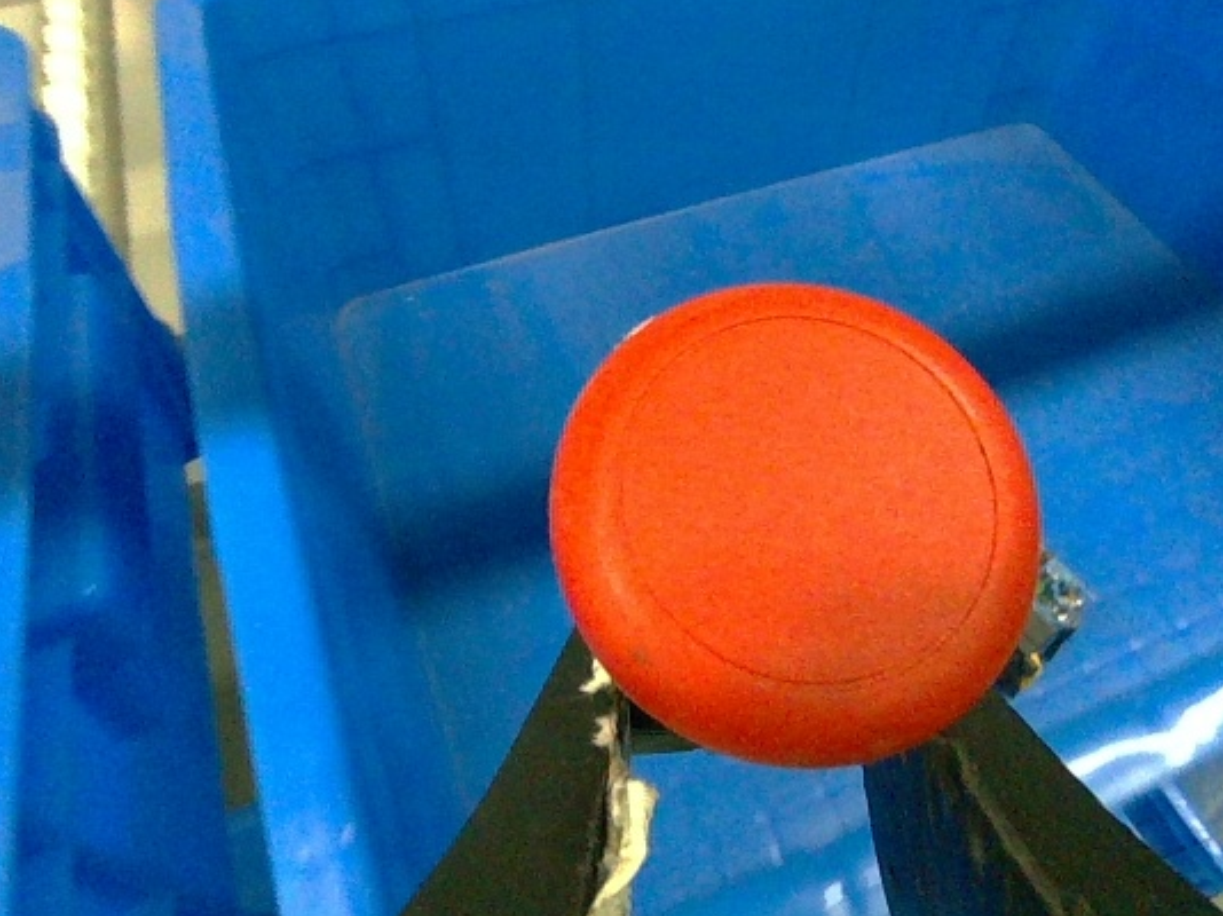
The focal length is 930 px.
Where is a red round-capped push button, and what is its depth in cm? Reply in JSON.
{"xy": [800, 518], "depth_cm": 6.4}
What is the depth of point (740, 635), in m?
0.061
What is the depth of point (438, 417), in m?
0.388
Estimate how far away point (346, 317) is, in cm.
41.1
